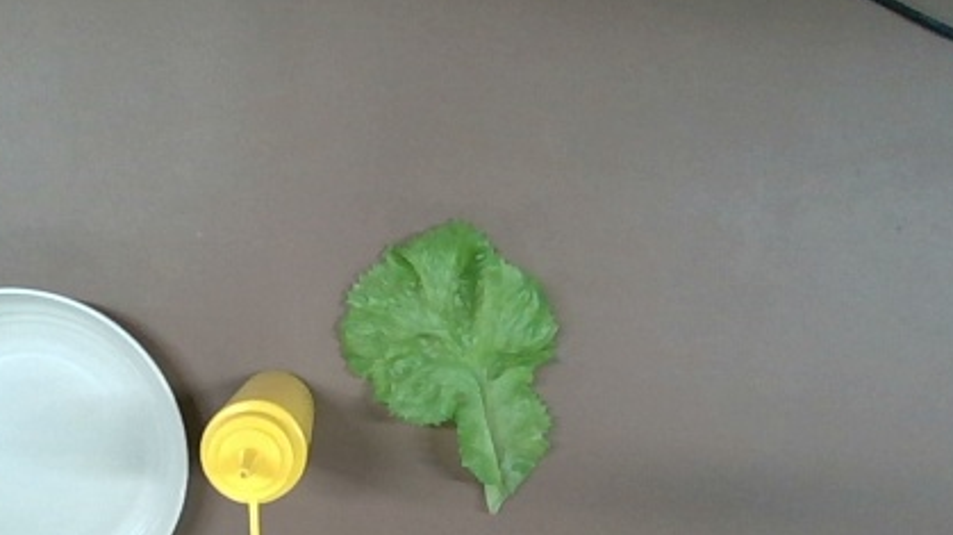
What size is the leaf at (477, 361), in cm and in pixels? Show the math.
Real size ≈ 14.4 cm
Edge pixels: (376, 263), (551, 432)
Size in the image = √((551 - 376)² + (432 - 263)²) = 243 px
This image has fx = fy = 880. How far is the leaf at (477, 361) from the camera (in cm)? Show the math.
Depth = focal length · real size / size in the image = 880 · 14.4 / 243 = 52.1 cm
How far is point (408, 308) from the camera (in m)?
0.514
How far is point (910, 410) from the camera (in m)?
0.532
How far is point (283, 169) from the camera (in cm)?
51.5
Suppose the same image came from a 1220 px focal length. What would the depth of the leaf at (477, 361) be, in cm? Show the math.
Depth = focal length · real size / size in the image = 1220 · 14.4 / 243 = 72.3 cm
